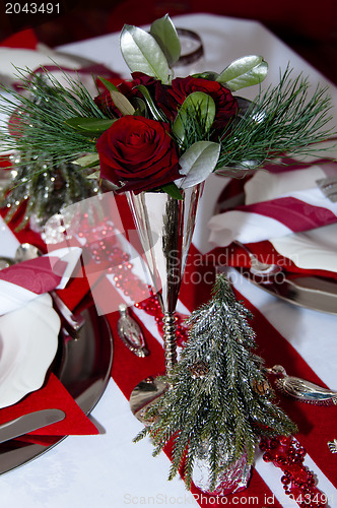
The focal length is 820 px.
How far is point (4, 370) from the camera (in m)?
0.84
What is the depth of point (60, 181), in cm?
108.4
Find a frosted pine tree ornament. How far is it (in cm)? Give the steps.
Pixel: (216, 398)
Opposite edges: (210, 492), (224, 276)
Span in pixels = √((224 - 210)² + (492 - 276)²) = 216 px
Actual span ≈ 19.0 cm
Distance from the camera = focal length · actual span / span in pixels = 820 · 19.0 / 216 = 72.1 cm
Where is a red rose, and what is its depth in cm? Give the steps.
Pixel: (137, 154)
Opposite edges: (97, 140), (178, 169)
Span in pixels = √((178 - 97)² + (169 - 140)²) = 86 px
Actual span ≈ 6.9 cm
Distance from the camera = focal length · actual span / span in pixels = 820 · 6.9 / 86 = 65.8 cm
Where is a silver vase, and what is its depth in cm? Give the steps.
Pixel: (163, 264)
Opposite edges: (137, 417), (167, 195)
Span in pixels = √((167 - 137)² + (417 - 195)²) = 224 px
Actual span ≈ 21.0 cm
Distance from the camera = focal length · actual span / span in pixels = 820 · 21.0 / 224 = 76.9 cm
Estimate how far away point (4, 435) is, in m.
0.79
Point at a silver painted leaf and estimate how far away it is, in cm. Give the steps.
Pixel: (143, 53)
Opposite edges: (123, 27), (167, 81)
Span in pixels = √((167 - 123)² + (81 - 27)²) = 70 px
Actual span ≈ 6.4 cm
Distance from the camera = focal length · actual span / span in pixels = 820 · 6.4 / 70 = 75.0 cm
